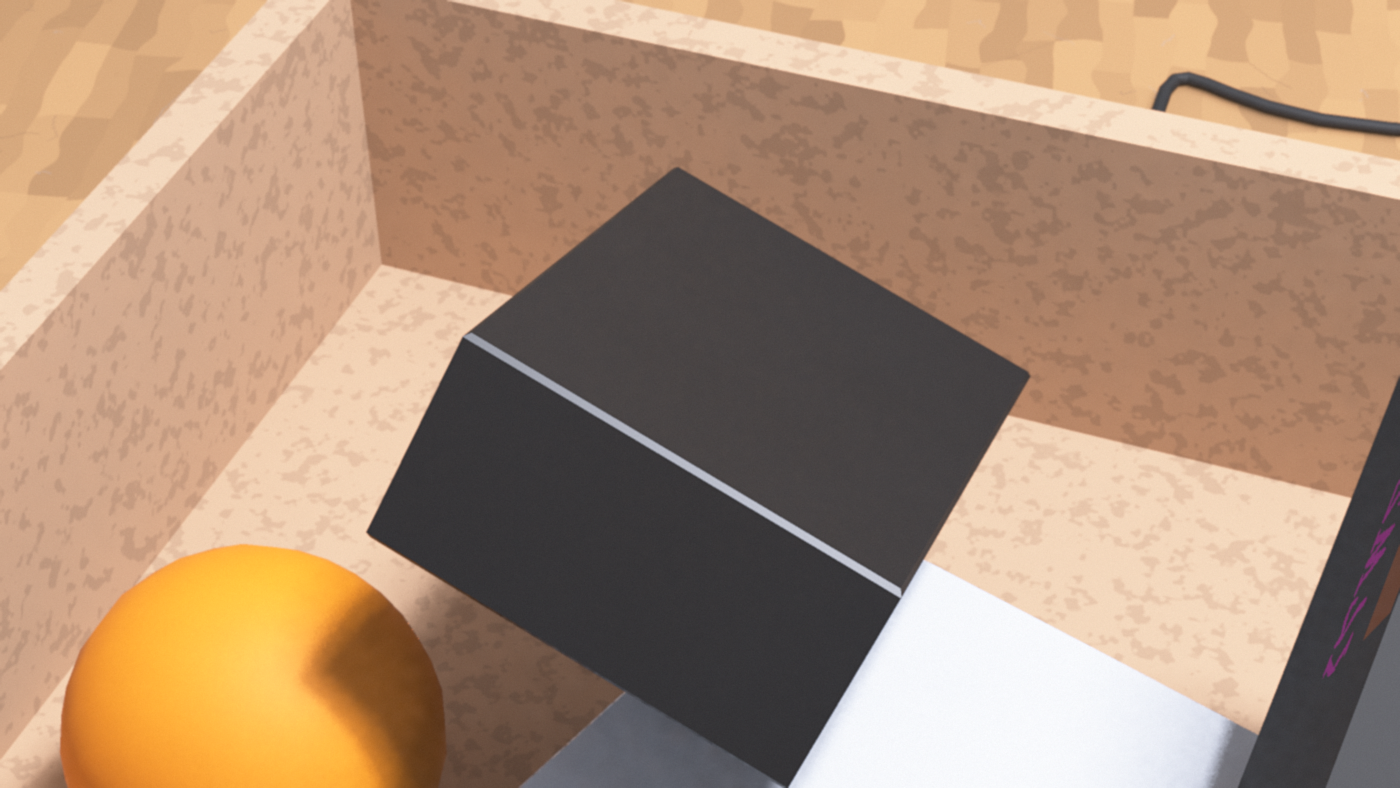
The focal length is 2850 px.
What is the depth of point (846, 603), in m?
0.397
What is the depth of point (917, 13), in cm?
68.7
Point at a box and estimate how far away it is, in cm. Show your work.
Location: (699, 465)
Edges: (476, 326), (910, 582)
Size in pixels = √((910 - 476)² + (582 - 326)²) = 504 px
Physical size ≈ 7.1 cm
Distance from the camera = focal length · physical size / size in pixels = 2850 · 7.1 / 504 = 40.1 cm
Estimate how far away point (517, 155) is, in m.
0.578
